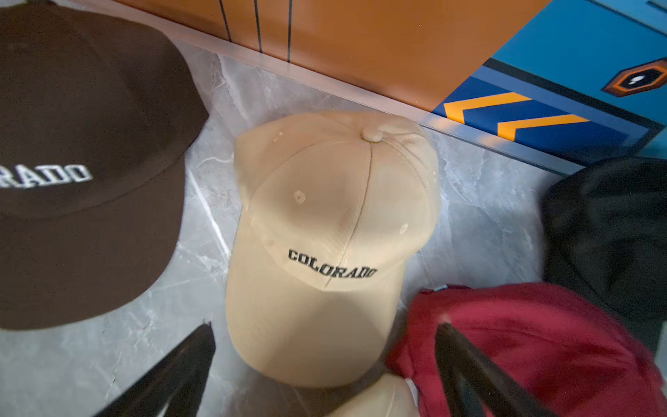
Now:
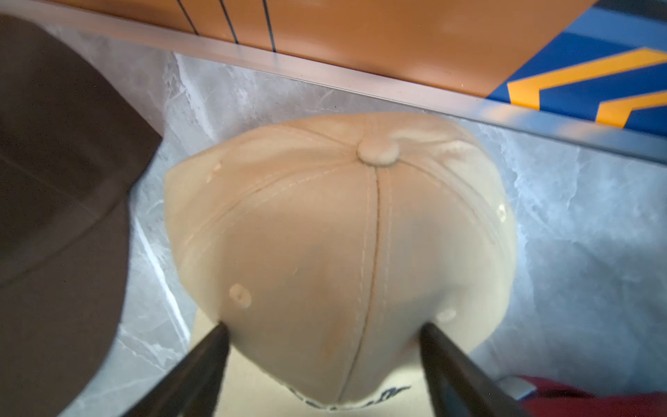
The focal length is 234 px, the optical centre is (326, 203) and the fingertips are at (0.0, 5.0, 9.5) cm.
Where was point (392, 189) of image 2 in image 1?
[378, 154]
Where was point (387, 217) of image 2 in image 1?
[374, 166]
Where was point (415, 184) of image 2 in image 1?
[389, 153]
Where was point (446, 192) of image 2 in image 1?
[405, 160]
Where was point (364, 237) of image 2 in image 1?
[363, 174]
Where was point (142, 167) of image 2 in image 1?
[196, 134]
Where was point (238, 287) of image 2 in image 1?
[299, 192]
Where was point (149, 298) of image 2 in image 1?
[199, 225]
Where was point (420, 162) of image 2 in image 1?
[392, 143]
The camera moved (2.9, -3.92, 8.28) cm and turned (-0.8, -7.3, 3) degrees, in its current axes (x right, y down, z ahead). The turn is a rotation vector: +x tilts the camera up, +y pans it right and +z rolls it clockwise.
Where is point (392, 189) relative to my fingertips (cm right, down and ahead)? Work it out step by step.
Match in image 1: (378, 154)
Lens distortion: small, but non-square pixels can throw off triangulation
Depth ≈ 8.7 cm
Right of the camera = (x - centre x) × depth / focal length = (392 - 326) × 8.7 / 234 = 2.5 cm
Down from the camera = (y - centre y) × depth / focal length = (189 - 203) × 8.7 / 234 = -0.5 cm
Offset = (right, down, depth) - fingertips = (2.5, -0.5, 8.7) - (0.0, 5.0, 9.5) = (2.5, -5.5, -0.8) cm
If I closed now, would that point be between the fingertips? no
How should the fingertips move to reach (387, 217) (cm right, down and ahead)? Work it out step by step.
Match in image 1: (374, 166)
Lens distortion: small, but non-square pixels can throw off triangulation
Depth ≈ 8.3 cm
Right of the camera = (x - centre x) × depth / focal length = (387 - 326) × 8.3 / 234 = 2.2 cm
Down from the camera = (y - centre y) × depth / focal length = (217 - 203) × 8.3 / 234 = 0.5 cm
Offset = (right, down, depth) - fingertips = (2.2, 0.5, 8.3) - (0.0, 5.0, 9.5) = (2.2, -4.5, -1.2) cm
If I closed now, would that point be between the fingertips? no
